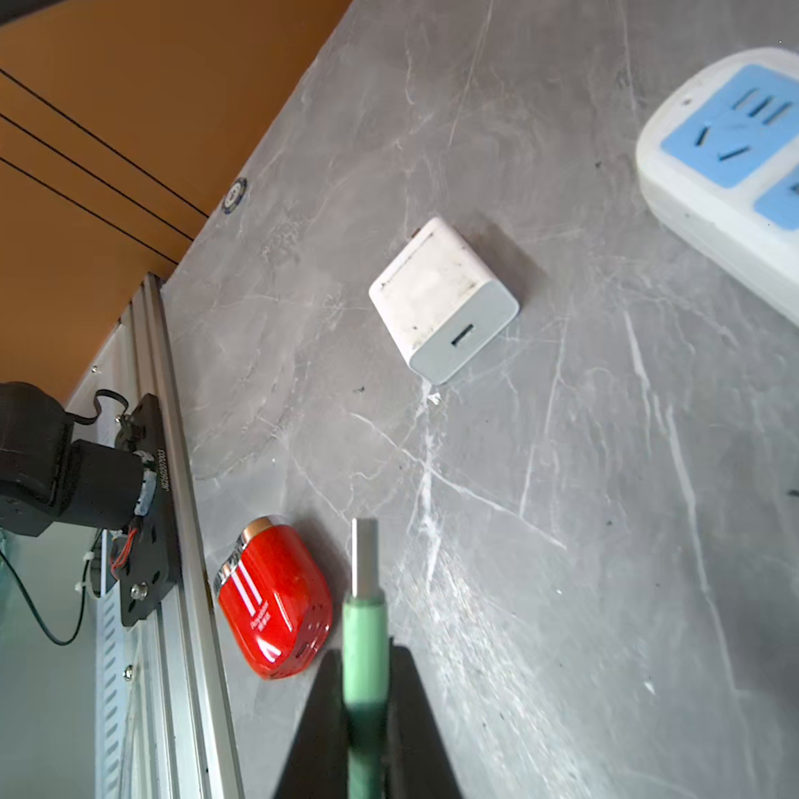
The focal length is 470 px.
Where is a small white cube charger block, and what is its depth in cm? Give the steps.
Pixel: (445, 305)
Edges: (395, 258), (479, 349)
Size in pixels = √((479 − 395)² + (349 − 258)²) = 124 px
True size ≈ 6.1 cm
Depth = focal length × true size ÷ size in pixels = 470 × 6.1 ÷ 124 = 23.1 cm
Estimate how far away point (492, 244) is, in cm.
24.4
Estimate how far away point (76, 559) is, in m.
0.474
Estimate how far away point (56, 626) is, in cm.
45.4
